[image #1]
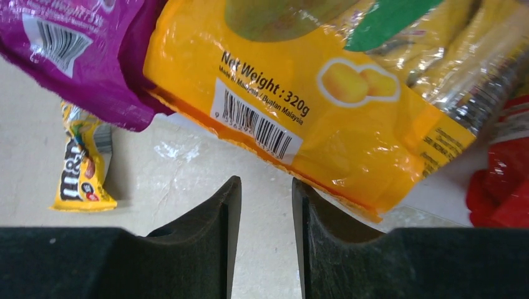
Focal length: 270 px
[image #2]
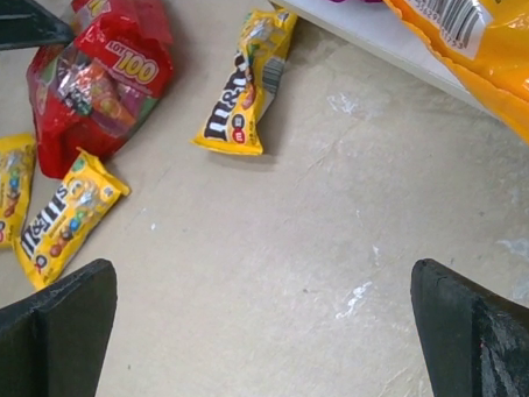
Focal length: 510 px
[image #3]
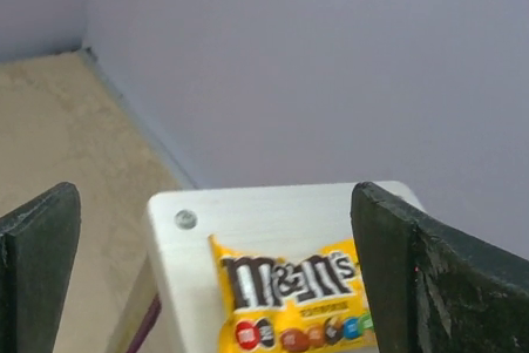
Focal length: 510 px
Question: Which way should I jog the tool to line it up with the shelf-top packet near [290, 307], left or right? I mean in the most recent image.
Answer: Right

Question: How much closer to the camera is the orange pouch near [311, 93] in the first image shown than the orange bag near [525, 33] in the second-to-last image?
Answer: 7.3 cm

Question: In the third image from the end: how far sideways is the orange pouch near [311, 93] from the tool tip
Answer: Right: 1.8 cm

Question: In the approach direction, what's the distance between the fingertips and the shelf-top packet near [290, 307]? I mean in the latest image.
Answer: 0.7 cm

